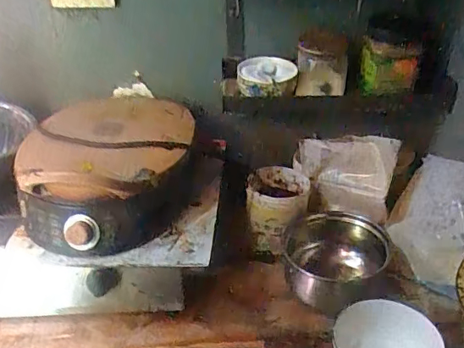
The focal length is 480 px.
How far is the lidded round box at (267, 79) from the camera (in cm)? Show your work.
Edge pixels: (236, 75), (297, 75)
Actual size: about 10.6 cm
Apparent size = 297 - 236 = 61 px
Depth = focal length * actual size / apparent size = 480 * 10.6 / 61 = 83.4 cm
